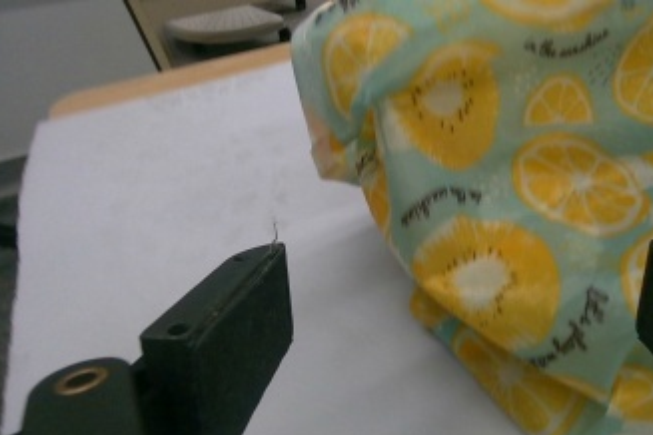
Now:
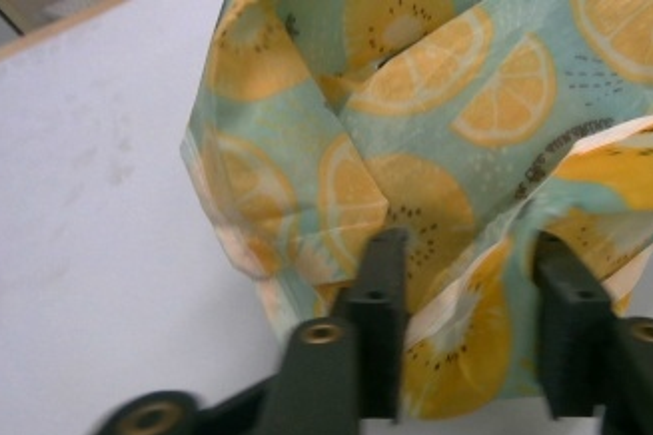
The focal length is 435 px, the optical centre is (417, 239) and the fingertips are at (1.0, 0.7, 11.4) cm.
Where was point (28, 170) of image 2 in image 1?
[193, 201]
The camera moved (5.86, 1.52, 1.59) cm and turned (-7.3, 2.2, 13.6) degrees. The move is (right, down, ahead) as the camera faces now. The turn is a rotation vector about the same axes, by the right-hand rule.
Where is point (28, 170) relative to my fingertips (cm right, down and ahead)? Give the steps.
Same point in image 1: (193, 201)
Lens distortion: small
Corrected for the turn = (193, 201) rotated by (7.3, -2.2, -13.6) degrees = (159, 201)
Parallax in x = 159 - 28 = 131 px
Pixels from centre = 159 - 417 = -258 px
Depth = (focal length × move right - pixels from centre × move ahead) / parallax = (435 × 5.86 - (-258) × 1.59) / 131 = (2549.1 - (-410.22)) / 131 = 2959.32 / 131 = 22.6 cm
Right of the camera ≈ -20.4 cm
Down from the camera ≈ -3.6 cm
Offset = (right, down, depth) - fingertips = (-20.4, -3.6, 22.6) - (1.0, 0.7, 11.4) = (-21.4, -4.3, 11.2) cm
Between the fingers? no
